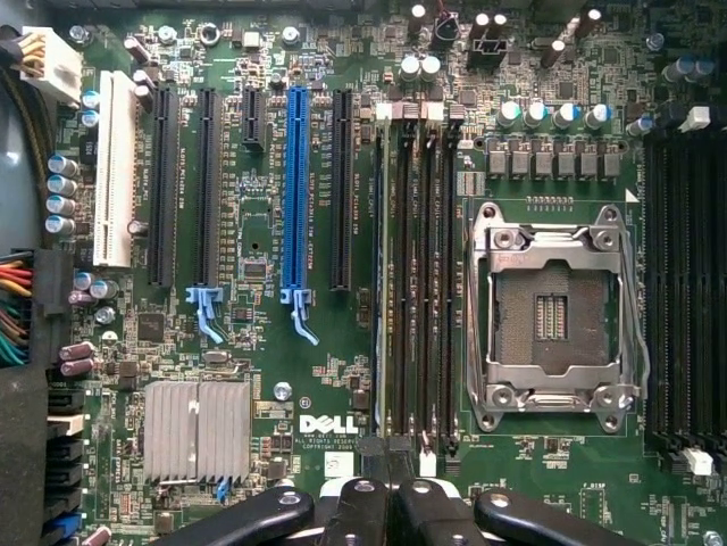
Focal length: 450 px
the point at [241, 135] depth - 8.1 in
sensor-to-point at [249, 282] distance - 8.1 in
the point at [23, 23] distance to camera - 7.8 in
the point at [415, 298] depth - 7.9 in
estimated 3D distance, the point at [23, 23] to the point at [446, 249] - 8.4 in
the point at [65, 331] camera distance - 7.8 in
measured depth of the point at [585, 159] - 7.8 in
